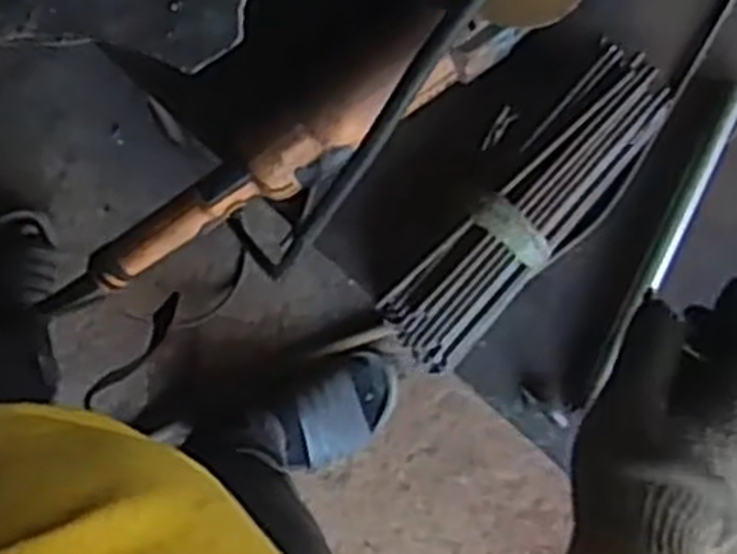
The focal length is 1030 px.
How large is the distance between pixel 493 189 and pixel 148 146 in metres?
0.623

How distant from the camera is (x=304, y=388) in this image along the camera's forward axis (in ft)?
3.938

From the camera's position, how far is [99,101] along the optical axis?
3.973ft

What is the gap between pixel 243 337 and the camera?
49.05 inches

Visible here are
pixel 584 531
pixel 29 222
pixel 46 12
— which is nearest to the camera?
pixel 46 12

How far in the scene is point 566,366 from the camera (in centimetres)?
72.6

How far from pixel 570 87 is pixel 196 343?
683 millimetres

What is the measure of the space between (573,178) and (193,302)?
0.645 metres

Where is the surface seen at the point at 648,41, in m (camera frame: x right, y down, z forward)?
(0.191, -0.163, 0.731)

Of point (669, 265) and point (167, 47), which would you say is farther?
point (669, 265)

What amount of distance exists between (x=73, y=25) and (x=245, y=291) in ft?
2.780

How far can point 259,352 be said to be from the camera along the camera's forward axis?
1.246 metres

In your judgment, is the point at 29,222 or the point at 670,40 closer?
the point at 670,40

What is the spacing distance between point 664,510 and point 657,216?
288mm

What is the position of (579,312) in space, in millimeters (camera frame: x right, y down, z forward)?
(141, 23, 722)

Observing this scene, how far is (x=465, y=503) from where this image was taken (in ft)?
4.202

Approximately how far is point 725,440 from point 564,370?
23.4cm

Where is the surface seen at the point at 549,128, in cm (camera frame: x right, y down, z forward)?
(11.8, -9.9, 69.9)

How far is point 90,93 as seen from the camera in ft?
3.971

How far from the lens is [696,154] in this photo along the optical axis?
2.365 ft

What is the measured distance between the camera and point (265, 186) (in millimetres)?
677

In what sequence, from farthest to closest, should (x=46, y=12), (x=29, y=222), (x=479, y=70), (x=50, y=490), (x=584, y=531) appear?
1. (x=29, y=222)
2. (x=479, y=70)
3. (x=584, y=531)
4. (x=46, y=12)
5. (x=50, y=490)

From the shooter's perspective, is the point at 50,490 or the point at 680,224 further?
the point at 680,224
